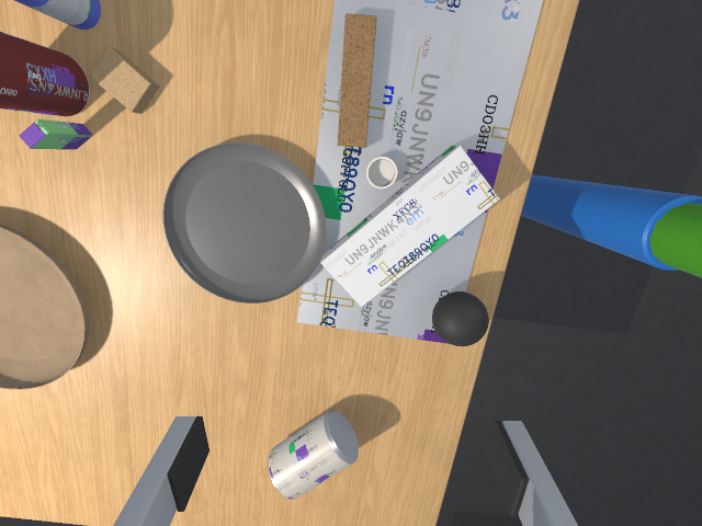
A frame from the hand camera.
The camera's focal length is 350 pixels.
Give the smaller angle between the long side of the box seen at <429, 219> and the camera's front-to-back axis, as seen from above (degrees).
46°

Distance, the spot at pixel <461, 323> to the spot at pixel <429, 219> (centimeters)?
12.4 cm

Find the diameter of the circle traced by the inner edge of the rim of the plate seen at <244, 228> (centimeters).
19.2 cm

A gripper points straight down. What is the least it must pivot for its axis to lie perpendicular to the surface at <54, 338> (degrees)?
0°

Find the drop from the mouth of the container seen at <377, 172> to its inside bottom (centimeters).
1.3 cm

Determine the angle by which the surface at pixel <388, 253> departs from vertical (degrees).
90°

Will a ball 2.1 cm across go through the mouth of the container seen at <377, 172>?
Yes

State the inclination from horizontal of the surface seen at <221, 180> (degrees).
0°

